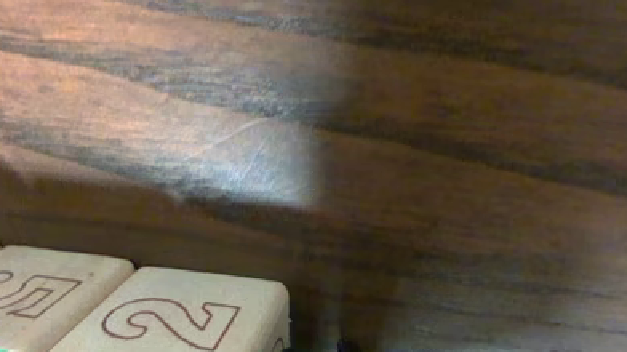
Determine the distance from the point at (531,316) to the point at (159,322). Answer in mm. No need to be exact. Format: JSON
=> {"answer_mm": 60}
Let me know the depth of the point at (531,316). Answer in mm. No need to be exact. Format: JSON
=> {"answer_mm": 85}
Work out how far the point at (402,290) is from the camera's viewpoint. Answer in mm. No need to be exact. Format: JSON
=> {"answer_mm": 88}
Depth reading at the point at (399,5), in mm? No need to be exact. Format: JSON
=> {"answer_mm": 76}
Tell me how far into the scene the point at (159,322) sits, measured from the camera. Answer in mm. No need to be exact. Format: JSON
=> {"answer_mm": 79}
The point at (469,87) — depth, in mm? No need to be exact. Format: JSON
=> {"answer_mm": 77}
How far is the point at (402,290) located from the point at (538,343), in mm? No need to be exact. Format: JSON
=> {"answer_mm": 24}
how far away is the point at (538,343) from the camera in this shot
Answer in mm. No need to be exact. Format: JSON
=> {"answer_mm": 86}
